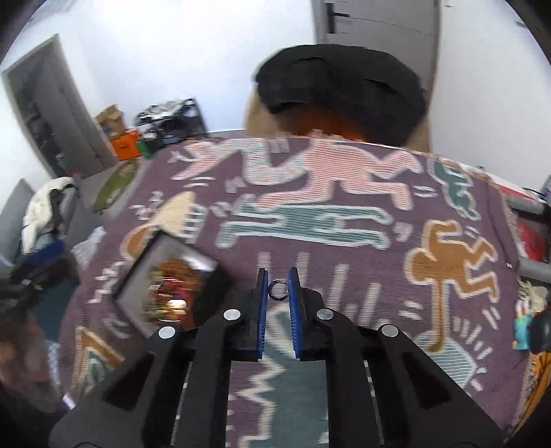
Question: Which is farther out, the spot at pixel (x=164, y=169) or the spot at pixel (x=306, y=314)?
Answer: Of the spot at pixel (x=164, y=169) and the spot at pixel (x=306, y=314), the one with the larger depth is the spot at pixel (x=164, y=169).

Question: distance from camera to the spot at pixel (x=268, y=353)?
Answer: In this image, the depth of the spot at pixel (x=268, y=353) is roughly 0.194 metres.

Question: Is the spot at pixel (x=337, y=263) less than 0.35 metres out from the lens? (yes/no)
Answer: Yes.

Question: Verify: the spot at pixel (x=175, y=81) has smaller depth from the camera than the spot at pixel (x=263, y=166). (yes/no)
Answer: No.

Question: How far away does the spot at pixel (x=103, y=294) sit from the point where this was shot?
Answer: Looking through the camera, the spot at pixel (x=103, y=294) is about 0.251 metres away.

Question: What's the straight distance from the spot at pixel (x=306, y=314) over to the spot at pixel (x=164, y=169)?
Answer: Taking depth into account, the spot at pixel (x=306, y=314) and the spot at pixel (x=164, y=169) are 0.450 metres apart.

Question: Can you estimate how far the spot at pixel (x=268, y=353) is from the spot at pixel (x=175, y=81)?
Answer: As the crow flies, the spot at pixel (x=175, y=81) to the spot at pixel (x=268, y=353) is 2.021 metres.

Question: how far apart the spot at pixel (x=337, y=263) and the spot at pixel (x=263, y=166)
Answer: In the real scene, the spot at pixel (x=337, y=263) and the spot at pixel (x=263, y=166) are separated by 0.217 metres, point to point.

